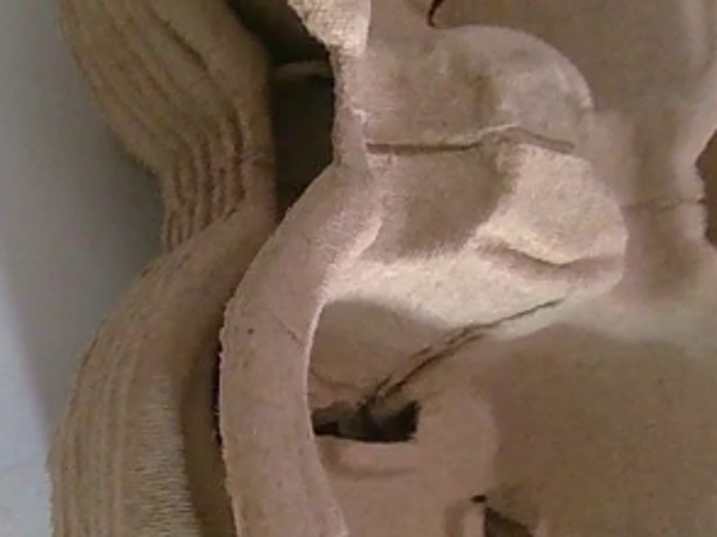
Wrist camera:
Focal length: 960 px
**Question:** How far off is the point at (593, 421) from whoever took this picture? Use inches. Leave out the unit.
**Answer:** 5.6

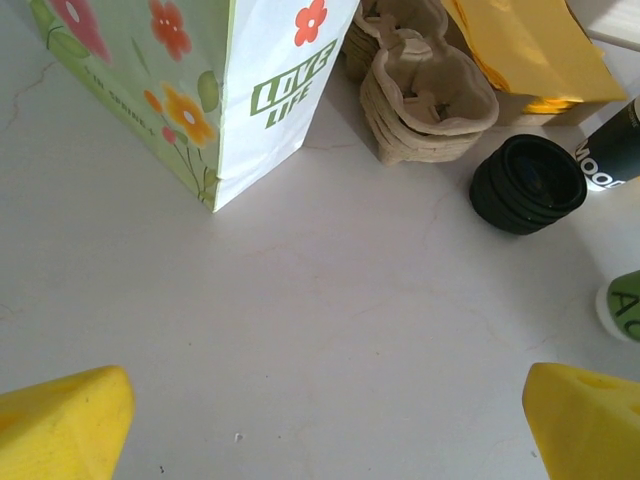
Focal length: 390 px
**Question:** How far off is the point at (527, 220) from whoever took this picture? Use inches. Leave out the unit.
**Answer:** 14.4

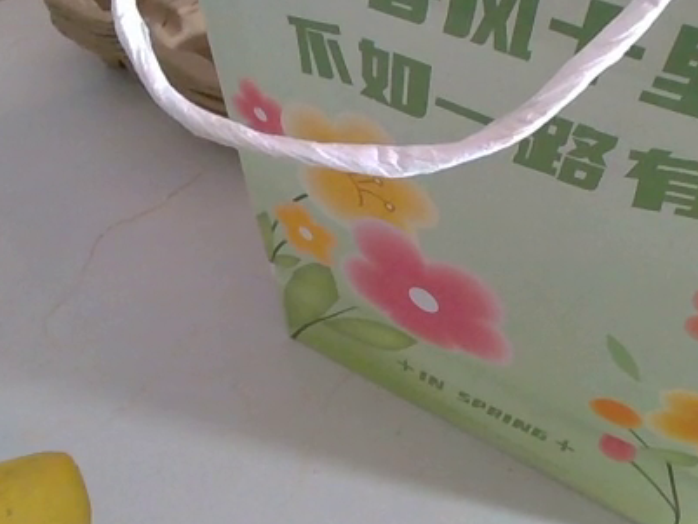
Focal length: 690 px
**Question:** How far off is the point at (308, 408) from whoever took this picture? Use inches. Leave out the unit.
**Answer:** 12.5

